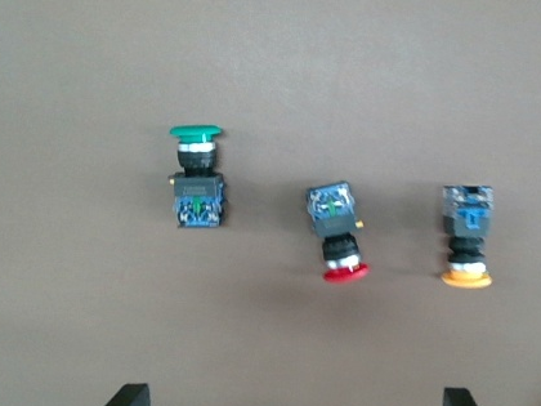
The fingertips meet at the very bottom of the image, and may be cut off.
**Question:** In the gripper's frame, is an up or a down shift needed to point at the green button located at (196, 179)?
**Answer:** Up.

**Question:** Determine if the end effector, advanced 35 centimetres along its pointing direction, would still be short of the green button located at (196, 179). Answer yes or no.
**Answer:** No.

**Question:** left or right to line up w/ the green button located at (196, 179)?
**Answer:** left

